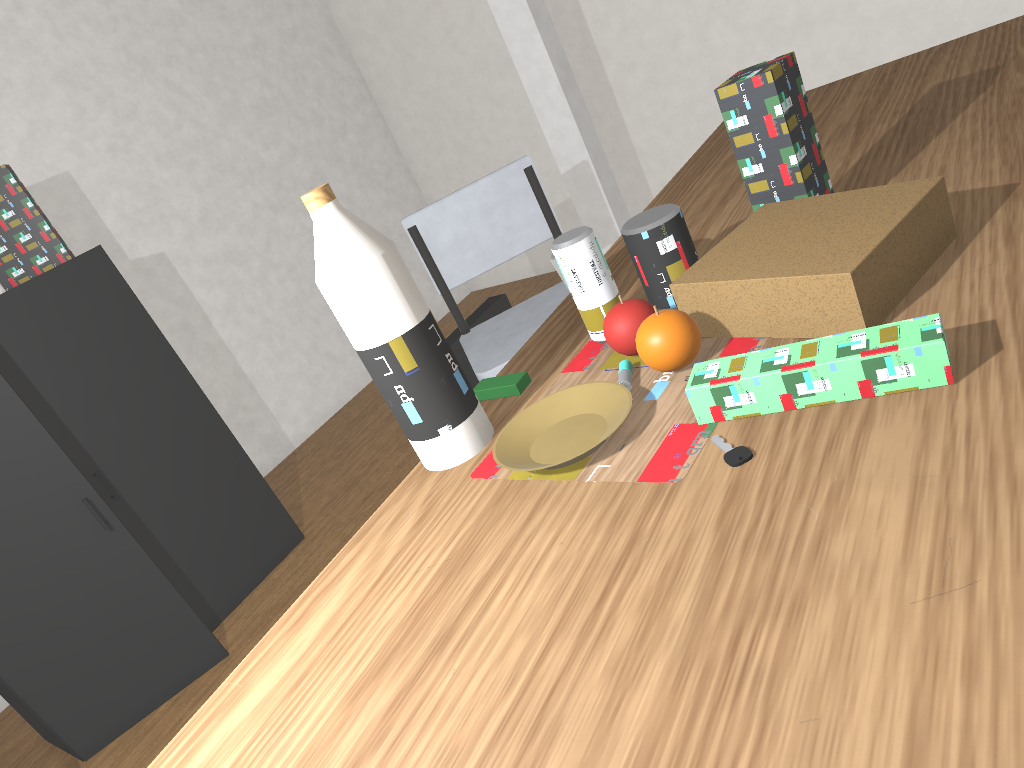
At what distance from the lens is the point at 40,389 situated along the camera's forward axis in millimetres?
2050

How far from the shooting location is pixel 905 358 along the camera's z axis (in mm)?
555

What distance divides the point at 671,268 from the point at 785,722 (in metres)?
0.579

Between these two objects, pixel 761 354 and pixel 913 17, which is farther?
pixel 913 17

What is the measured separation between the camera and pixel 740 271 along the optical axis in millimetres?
737

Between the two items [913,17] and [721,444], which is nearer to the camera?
[721,444]

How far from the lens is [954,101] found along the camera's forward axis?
111.0 cm

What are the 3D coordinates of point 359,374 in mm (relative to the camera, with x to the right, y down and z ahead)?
(-780, -49, 3820)

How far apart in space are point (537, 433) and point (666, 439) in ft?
0.502

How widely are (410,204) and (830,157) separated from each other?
332.2cm

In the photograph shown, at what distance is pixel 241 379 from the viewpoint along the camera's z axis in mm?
3314

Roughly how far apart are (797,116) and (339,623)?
71.5 cm

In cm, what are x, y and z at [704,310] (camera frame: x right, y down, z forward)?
(20.0, -7.6, 77.6)

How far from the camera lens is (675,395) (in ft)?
2.362

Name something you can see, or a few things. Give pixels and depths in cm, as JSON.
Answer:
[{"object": "bottle", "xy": [395, 335], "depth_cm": 73.7}, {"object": "battery", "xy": [625, 374], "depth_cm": 77.4}]

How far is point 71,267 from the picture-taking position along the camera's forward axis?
7.027 ft

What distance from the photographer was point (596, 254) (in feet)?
2.827

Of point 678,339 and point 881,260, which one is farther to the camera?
point 678,339
